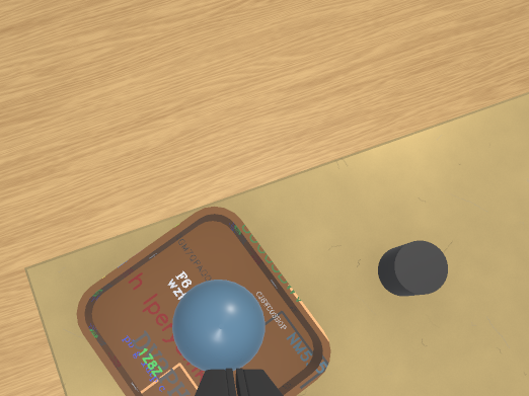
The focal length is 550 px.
Input: Distance from the jaw tips to the ball along the approach axis? I need it in mm. Format: JSON
Output: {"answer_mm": 161}
Input: Is the TCP nearer the tray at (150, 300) or the surface at (508, 301)? Format: JSON
Output: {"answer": "tray"}
Input: how far forward must the claw go to be level with the cap
I need it in mm. Format: JSON
Output: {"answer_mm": 202}
Input: Is the target, the cap, left or right of where the fingers are? Format: JSON
Output: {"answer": "right"}
